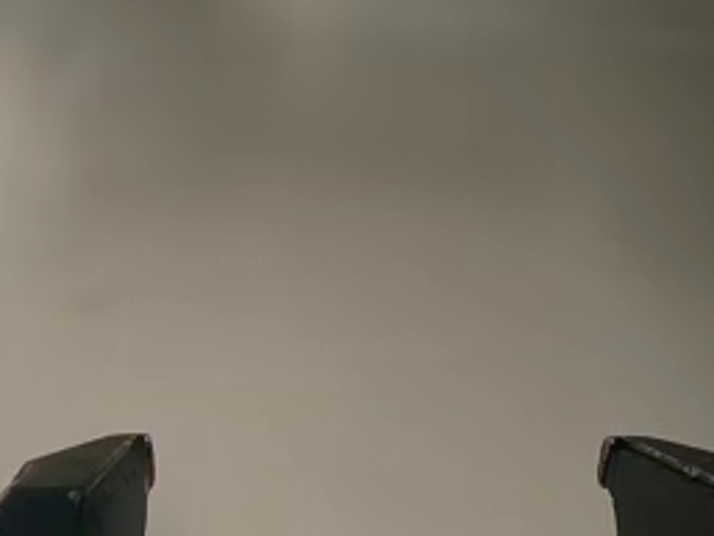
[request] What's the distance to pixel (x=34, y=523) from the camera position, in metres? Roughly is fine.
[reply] 0.07 m.
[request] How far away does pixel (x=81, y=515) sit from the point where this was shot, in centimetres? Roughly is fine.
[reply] 7 cm.
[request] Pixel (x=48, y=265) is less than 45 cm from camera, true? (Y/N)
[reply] Y.
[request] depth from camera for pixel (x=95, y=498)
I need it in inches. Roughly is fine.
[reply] 3 in.
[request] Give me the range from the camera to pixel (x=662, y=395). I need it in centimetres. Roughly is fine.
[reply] 26 cm.
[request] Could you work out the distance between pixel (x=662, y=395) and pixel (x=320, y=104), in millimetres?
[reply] 133 mm.
